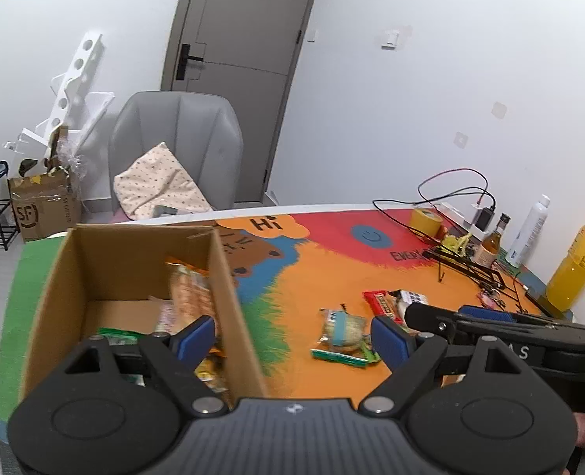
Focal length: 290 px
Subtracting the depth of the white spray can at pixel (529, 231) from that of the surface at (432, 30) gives 27.2 cm.
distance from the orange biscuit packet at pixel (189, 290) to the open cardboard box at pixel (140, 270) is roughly 7.3 cm
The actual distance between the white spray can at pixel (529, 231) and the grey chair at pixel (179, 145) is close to 118.4 cm.
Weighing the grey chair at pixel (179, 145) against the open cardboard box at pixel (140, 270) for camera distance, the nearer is the open cardboard box.
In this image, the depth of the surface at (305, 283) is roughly 41.8 cm.
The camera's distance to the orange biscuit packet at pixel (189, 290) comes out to 26.0 cm.
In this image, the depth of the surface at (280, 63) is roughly 177.4 cm.
